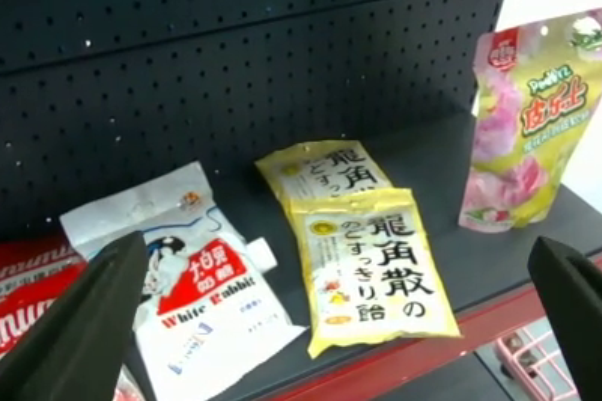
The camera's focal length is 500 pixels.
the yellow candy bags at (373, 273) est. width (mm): 119
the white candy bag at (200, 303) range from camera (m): 0.41
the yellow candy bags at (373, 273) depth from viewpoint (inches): 18
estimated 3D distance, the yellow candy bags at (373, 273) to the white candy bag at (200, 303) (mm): 157
